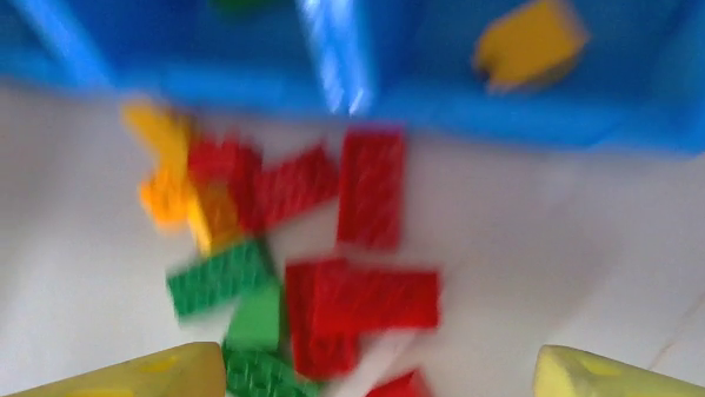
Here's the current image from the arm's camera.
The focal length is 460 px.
**Question:** To push the red lego seen at (370, 218) away from the yellow brick seen at (532, 46), which side of the red lego seen at (370, 218) does my hand go on, right or left, from the camera's view?
**Answer:** Right

**Question:** To crop the small green brick seen at (241, 270) out of this picture while leaving the red lego seen at (370, 218) in, which edge, left or right, should the crop come from?
**Answer:** Left

**Question:** After a pan to centre the yellow brick seen at (532, 46) that goes twice as far as needed, on which side of centre does the yellow brick seen at (532, 46) end up, left or right?
**Answer:** Left

**Question:** If a waterline drawn on the image rose steadily from its bottom edge, which of the yellow brick seen at (532, 46) or the small green brick seen at (241, 270) would it reach last?
**Answer:** The yellow brick

